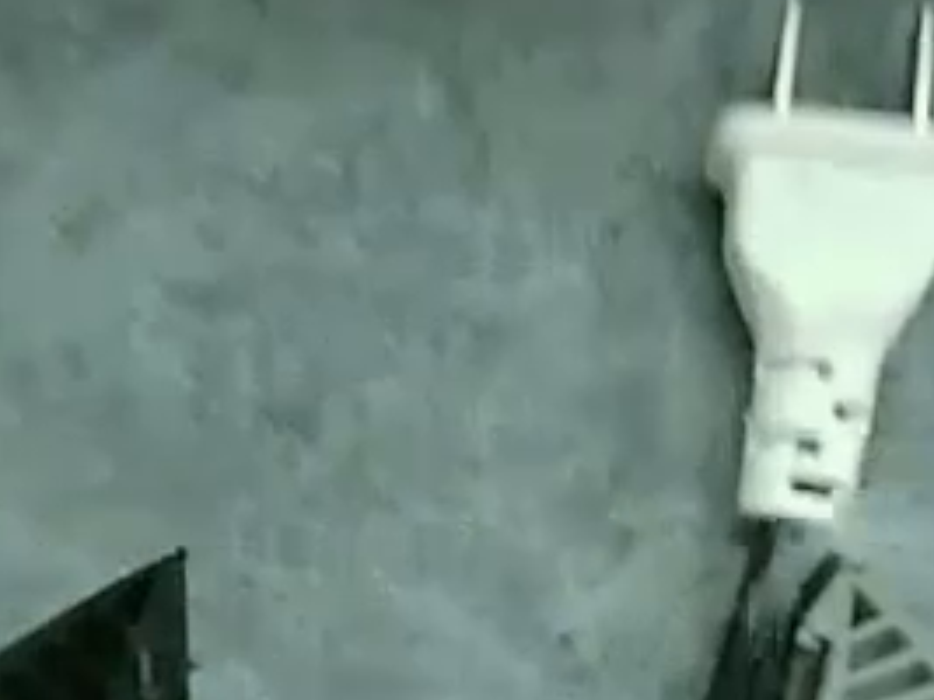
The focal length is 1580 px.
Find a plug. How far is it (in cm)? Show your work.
Location: (844, 260)
Edge pixels: (726, 218), (921, 296)
Apparent size = √((921 - 726)² + (296 - 218)²) = 210 px
True size ≈ 1.9 cm
Distance from the camera = focal length · true size / apparent size = 1580 · 1.9 / 210 = 14.3 cm
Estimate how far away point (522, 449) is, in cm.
15.5
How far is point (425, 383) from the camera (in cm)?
15.8
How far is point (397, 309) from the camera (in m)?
0.161
